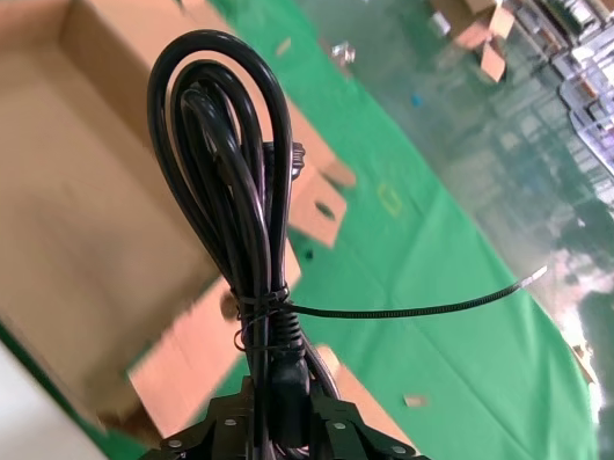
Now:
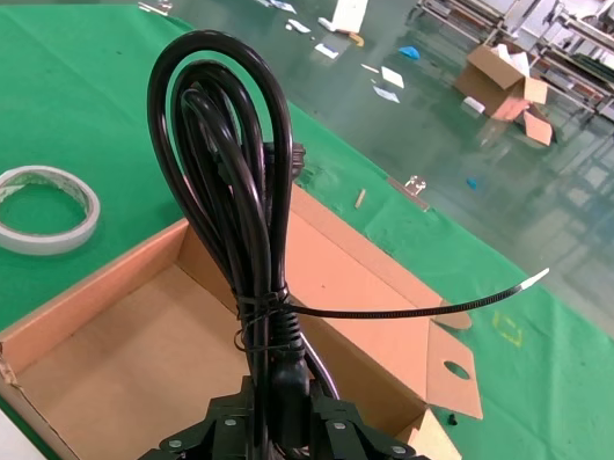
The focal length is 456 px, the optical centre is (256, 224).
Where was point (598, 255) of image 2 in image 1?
[506, 193]
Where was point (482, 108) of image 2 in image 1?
[447, 28]
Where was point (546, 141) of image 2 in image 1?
[496, 78]
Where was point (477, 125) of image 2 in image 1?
[438, 46]
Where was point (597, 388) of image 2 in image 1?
[449, 264]
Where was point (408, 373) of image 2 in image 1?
hidden
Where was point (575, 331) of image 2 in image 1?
[449, 218]
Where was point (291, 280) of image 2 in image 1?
hidden
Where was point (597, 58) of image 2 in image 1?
[569, 6]
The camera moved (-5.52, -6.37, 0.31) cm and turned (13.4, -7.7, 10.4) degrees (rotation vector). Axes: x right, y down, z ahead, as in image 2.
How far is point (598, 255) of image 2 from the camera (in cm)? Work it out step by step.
Same point in image 1: (506, 193)
Lens distortion: small
Corrected for the turn = (506, 193) rotated by (-13.4, 7.7, -10.4) degrees = (591, 247)
Shift in y = 247 - 255 = -8 px, too small to triangulate
Depth by eye ≈ 308.3 cm
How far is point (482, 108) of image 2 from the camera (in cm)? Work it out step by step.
Same point in image 1: (447, 28)
Lens distortion: small
Corrected for the turn = (447, 28) rotated by (-13.4, 7.7, -10.4) degrees = (475, 101)
Shift in x = 475 - 482 = -7 px, too small to triangulate
Depth by eye ≈ 389.1 cm
